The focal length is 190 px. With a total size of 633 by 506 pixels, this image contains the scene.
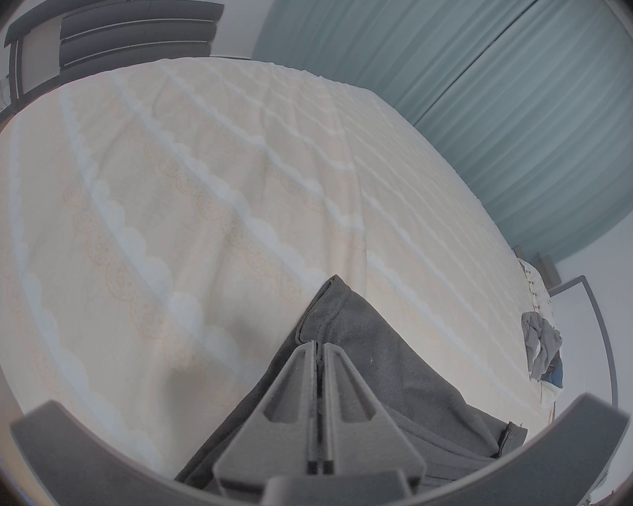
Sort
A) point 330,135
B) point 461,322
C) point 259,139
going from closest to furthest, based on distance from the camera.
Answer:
point 259,139, point 461,322, point 330,135

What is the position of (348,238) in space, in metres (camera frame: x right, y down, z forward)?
(0.030, -0.014, 0.182)

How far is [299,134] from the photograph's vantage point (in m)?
0.241

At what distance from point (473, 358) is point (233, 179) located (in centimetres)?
36.8

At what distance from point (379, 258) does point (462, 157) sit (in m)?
1.435

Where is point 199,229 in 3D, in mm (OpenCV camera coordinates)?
(-80, -16, 120)

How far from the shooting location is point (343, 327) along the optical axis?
12.9 centimetres

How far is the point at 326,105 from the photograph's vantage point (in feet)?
1.144

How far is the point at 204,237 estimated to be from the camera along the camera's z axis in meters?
0.119

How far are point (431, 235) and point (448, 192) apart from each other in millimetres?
339

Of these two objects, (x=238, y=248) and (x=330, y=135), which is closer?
(x=238, y=248)

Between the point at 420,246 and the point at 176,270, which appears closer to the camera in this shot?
the point at 176,270

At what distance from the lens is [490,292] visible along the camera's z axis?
34.0 centimetres

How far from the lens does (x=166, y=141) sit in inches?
5.39

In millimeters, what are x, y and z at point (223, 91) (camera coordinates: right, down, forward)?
(-140, -239, 215)

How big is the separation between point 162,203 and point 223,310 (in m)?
0.089

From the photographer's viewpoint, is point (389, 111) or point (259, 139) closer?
point (259, 139)

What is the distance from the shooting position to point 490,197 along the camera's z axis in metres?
1.078

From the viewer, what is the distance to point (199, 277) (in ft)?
0.353

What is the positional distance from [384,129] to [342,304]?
1.854ft

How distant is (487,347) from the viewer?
237 mm

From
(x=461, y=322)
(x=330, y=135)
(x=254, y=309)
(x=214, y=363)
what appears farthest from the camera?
(x=330, y=135)

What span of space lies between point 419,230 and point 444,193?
0.302m
